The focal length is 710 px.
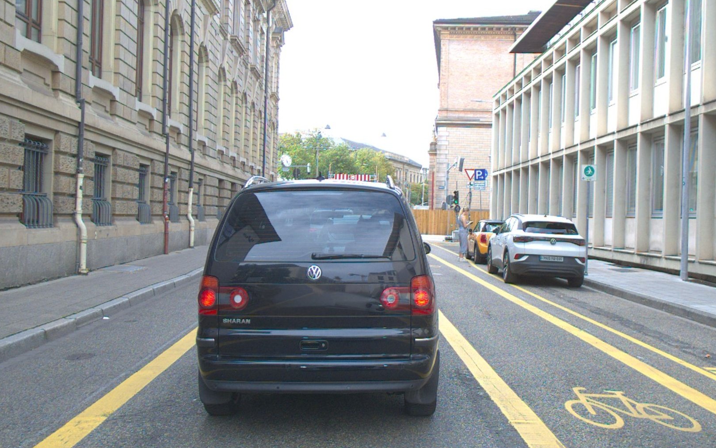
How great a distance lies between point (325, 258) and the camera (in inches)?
301

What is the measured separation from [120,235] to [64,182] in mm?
3625

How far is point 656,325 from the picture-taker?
10819mm

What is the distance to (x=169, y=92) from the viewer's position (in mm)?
24416

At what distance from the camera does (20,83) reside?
40.1 feet

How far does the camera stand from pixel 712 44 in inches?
686

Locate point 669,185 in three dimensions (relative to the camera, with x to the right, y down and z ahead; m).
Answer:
(8.53, -1.00, 19.42)

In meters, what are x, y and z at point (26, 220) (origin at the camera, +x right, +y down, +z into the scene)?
(-5.81, -0.05, 12.57)

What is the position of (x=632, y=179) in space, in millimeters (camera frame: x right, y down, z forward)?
(8898, -1364, 23031)

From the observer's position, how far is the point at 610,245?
2469cm

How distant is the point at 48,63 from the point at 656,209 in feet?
54.8

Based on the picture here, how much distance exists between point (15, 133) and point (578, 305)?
1024 cm

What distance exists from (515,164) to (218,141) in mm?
15945

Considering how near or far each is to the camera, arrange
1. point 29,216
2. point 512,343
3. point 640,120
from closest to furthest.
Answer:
point 512,343
point 29,216
point 640,120

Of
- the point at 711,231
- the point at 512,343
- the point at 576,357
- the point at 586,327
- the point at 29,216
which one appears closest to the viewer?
the point at 576,357

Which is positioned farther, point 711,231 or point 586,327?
point 711,231

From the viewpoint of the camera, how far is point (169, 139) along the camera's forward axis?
23.3m

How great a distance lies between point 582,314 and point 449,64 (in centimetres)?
5505

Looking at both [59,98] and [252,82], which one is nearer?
[59,98]

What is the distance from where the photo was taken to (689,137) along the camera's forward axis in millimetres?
17684

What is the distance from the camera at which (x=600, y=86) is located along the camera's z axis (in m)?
25.2

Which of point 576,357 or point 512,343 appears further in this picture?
point 512,343

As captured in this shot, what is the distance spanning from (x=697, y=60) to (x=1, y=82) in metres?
16.9
